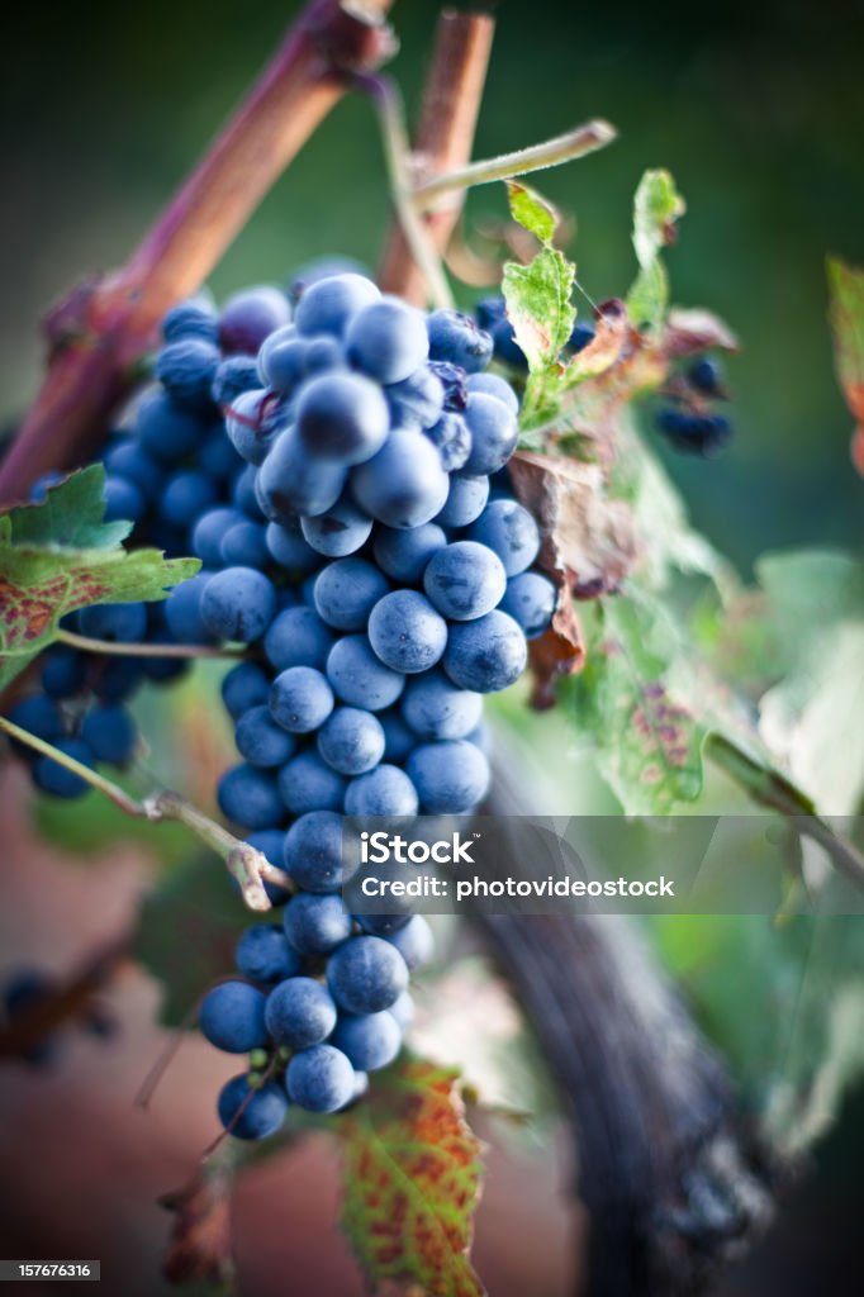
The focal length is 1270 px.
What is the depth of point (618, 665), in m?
0.22
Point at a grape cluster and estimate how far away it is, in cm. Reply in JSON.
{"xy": [697, 412], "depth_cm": 24.6}
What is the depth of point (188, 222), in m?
0.24
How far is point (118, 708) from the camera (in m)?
0.23
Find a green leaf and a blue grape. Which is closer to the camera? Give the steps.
Green leaf: at (639, 714), depth: about 21.9 cm
Blue grape: at (402, 480), depth: about 17.2 cm
Depths: 17.2 < 21.9
Closer to the camera: blue grape
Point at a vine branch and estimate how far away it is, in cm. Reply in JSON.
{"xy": [441, 139], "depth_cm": 24.6}
